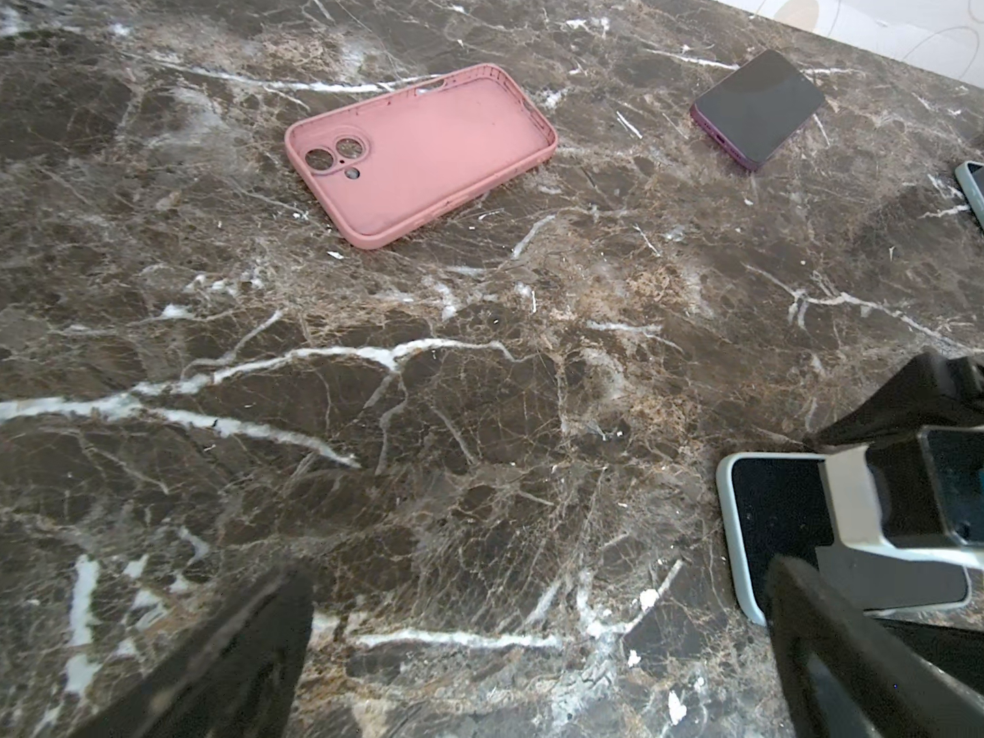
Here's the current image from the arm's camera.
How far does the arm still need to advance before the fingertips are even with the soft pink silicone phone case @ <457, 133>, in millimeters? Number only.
240
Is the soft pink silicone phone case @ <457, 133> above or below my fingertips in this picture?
above
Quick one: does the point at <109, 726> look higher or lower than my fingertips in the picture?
lower
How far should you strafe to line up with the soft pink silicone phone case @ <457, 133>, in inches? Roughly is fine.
2 left
